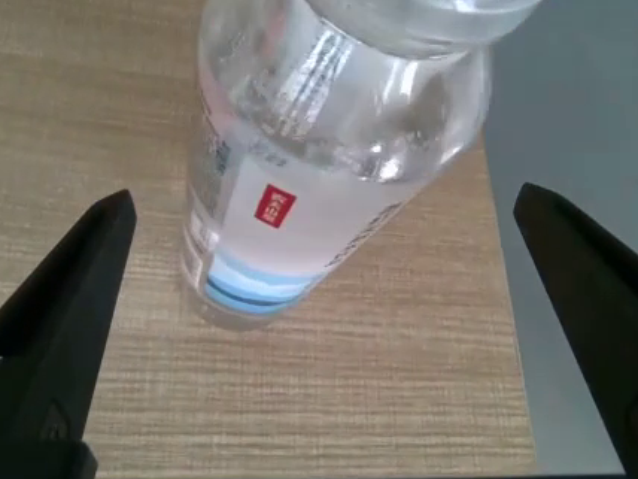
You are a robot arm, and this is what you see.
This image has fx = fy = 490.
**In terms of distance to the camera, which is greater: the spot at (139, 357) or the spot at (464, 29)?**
The spot at (139, 357).

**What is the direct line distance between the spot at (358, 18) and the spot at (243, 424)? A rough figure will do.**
Around 0.19 m.

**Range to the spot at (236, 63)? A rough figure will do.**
Around 0.09 m.

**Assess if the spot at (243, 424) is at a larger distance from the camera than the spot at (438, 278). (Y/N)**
N.

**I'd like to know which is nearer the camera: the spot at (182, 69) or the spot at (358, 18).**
The spot at (358, 18).

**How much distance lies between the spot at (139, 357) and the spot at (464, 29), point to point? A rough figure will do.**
Around 0.20 m.

